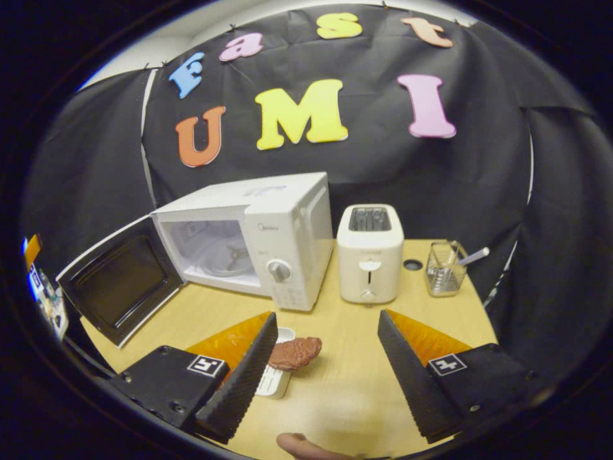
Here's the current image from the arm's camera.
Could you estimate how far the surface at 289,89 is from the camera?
0.60m
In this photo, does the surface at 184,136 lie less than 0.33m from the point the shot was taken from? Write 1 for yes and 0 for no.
0
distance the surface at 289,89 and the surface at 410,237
0.79m
